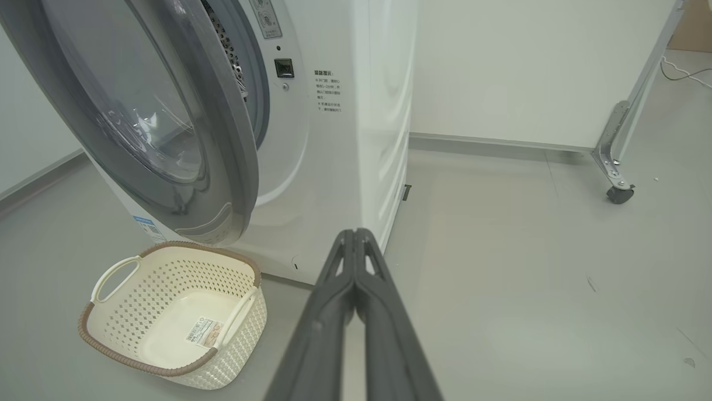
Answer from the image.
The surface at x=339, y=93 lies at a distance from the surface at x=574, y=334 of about 61.1 cm.
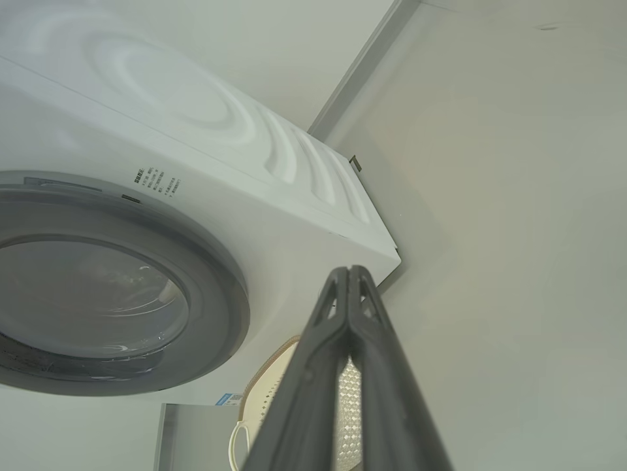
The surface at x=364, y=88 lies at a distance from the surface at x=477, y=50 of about 41.4 cm.
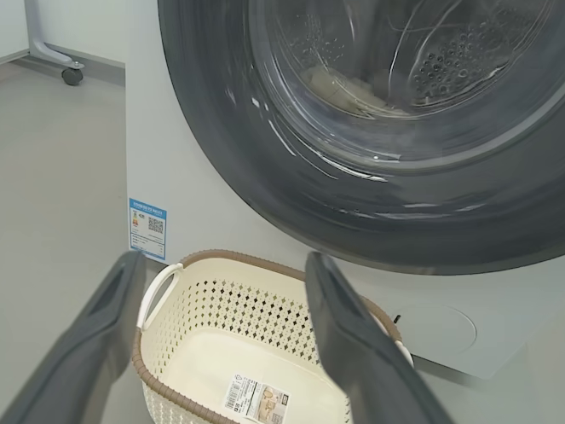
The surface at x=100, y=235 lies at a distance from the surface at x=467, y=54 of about 63.5 cm.
